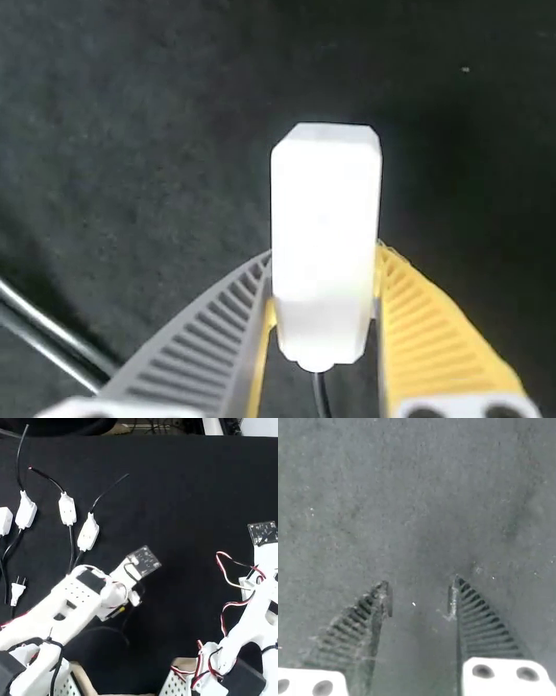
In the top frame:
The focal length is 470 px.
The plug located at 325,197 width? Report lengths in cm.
2.3cm

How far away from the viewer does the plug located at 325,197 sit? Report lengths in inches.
3.9in

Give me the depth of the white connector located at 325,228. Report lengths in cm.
10.1cm

